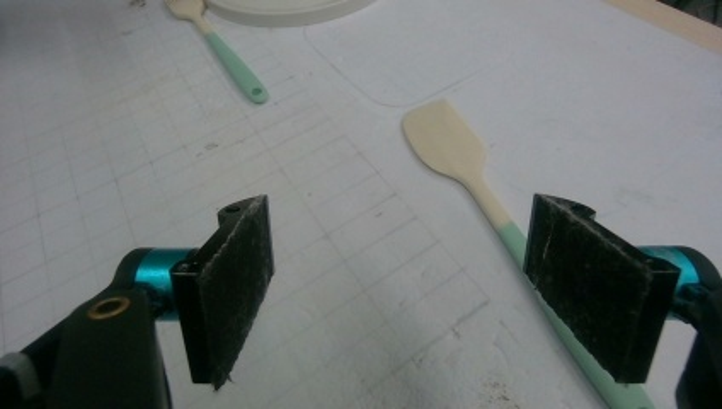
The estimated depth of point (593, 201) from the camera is 21 cm.
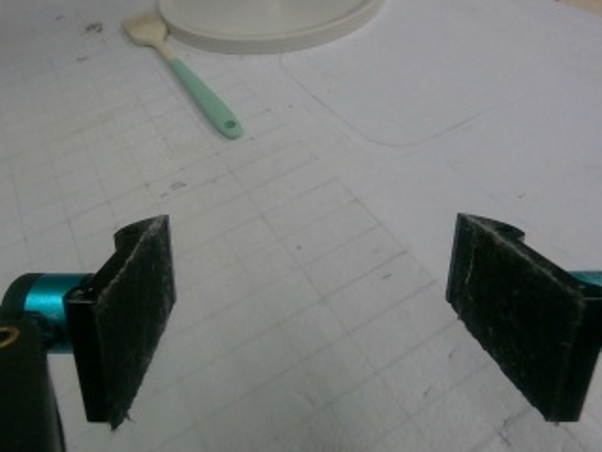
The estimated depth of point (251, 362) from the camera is 17 cm.
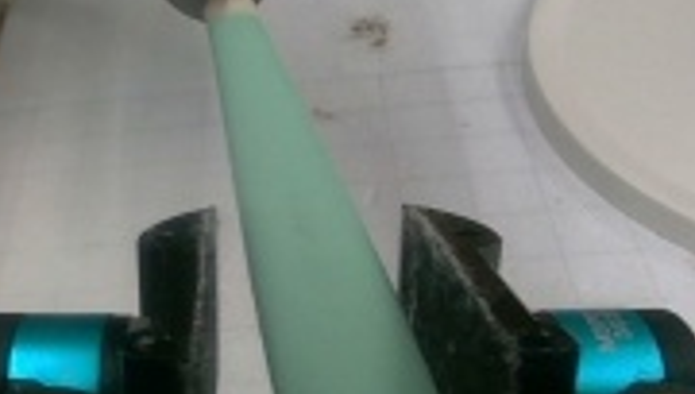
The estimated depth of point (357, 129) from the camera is 32 cm.
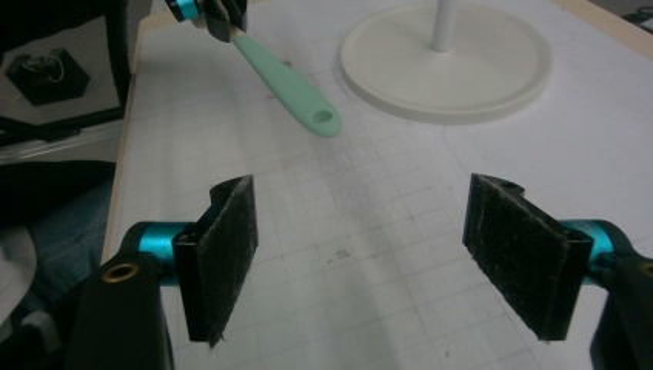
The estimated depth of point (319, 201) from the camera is 25 cm.
